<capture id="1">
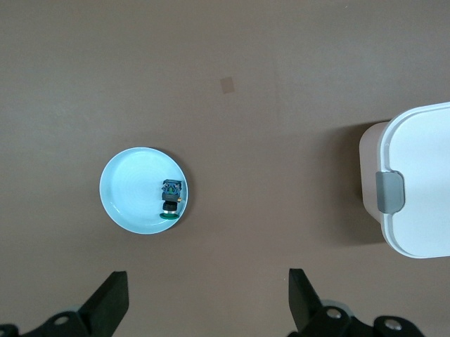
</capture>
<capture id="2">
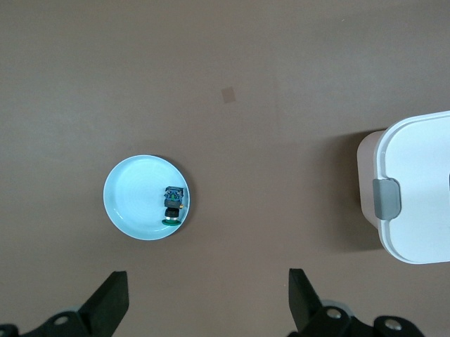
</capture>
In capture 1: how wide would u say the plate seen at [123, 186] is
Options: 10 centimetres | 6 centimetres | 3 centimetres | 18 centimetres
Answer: 18 centimetres
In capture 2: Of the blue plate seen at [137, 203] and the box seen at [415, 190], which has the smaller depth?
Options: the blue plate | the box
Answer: the box
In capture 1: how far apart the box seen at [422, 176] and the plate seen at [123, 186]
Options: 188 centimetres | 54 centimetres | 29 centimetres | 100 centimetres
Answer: 54 centimetres
